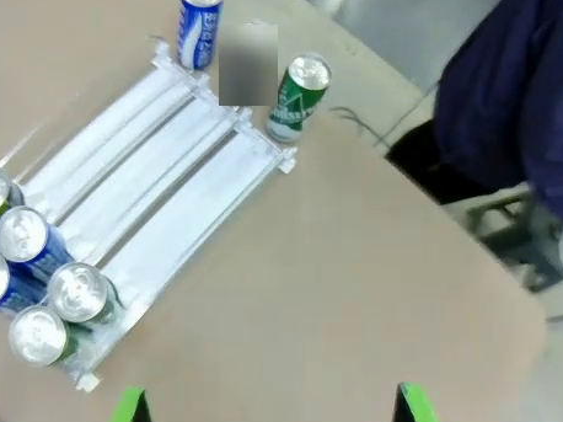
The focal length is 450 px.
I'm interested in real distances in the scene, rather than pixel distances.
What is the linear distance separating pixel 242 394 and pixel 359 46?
173.9cm

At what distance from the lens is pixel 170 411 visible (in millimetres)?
458

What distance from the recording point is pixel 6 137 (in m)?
0.516

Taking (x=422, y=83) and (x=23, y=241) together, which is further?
(x=422, y=83)

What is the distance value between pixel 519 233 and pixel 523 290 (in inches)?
30.82

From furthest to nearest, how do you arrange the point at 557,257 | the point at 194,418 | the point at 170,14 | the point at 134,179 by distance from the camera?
the point at 557,257 > the point at 170,14 > the point at 134,179 > the point at 194,418

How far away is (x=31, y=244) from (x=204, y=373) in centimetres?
24.3

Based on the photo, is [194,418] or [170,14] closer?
[194,418]

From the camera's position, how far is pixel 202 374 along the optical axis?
479mm

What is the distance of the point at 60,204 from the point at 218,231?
198mm

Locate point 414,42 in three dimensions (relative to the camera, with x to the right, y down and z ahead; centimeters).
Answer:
(63.1, -81.6, 198.5)

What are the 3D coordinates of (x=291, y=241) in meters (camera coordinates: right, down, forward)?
(0.013, 0.038, 0.554)

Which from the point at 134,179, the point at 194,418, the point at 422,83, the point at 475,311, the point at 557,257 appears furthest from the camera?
the point at 422,83

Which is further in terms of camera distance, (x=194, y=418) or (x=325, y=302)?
(x=325, y=302)

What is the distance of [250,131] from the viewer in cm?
57.8

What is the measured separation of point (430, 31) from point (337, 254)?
74.25 inches

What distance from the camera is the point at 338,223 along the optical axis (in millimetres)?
576

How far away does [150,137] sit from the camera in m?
0.553

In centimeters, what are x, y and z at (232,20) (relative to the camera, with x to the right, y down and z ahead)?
(-20.4, -81.0, 178.0)

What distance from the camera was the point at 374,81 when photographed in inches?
72.32

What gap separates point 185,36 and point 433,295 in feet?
1.553

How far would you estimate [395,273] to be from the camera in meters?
0.571

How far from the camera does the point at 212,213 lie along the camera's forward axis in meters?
0.537
